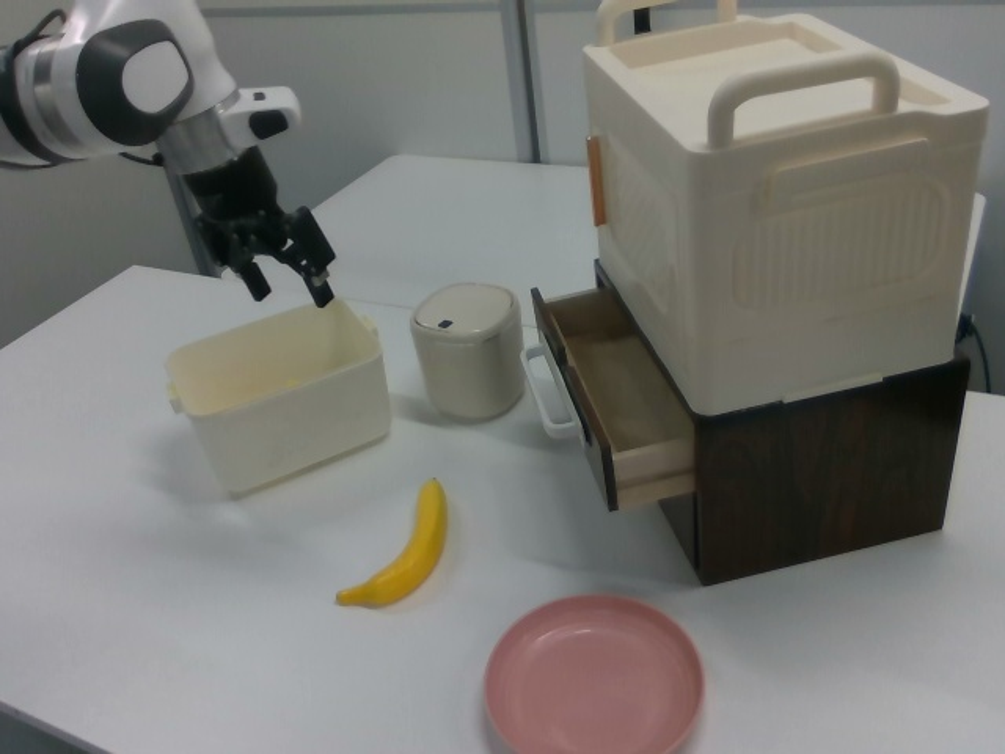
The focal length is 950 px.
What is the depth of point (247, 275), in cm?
98.3
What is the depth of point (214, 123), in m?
0.83
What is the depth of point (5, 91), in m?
0.74
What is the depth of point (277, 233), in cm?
90.4
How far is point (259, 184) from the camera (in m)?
0.88
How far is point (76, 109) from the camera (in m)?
0.72
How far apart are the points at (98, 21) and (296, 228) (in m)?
0.23
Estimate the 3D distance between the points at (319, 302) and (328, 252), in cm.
5.7
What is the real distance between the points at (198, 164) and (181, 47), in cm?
10.0
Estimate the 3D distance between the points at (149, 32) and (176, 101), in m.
0.06
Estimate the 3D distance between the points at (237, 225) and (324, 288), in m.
0.10
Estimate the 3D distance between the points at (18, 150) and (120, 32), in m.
0.13
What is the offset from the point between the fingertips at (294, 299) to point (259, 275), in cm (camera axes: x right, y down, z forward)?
-4.0, -2.6, 1.6
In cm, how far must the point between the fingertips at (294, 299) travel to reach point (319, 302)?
5.1
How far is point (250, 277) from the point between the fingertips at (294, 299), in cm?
5.2
